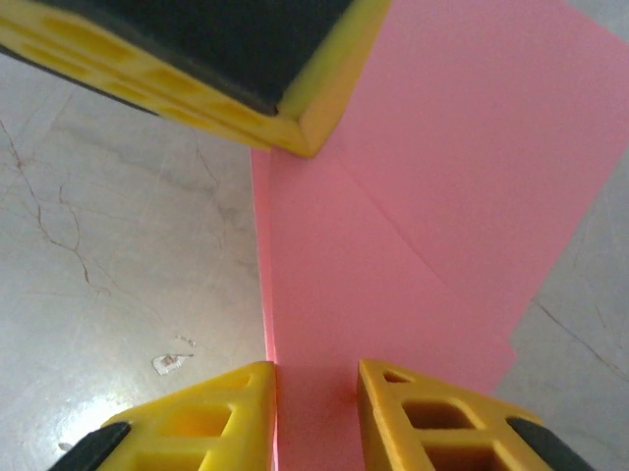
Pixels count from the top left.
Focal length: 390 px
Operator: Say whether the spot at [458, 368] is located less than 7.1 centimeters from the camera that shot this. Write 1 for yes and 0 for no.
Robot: 0
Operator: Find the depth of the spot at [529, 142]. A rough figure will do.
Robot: 11 centimeters
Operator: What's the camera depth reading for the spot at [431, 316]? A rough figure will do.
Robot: 10 centimeters
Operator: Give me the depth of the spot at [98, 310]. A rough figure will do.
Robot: 12 centimeters
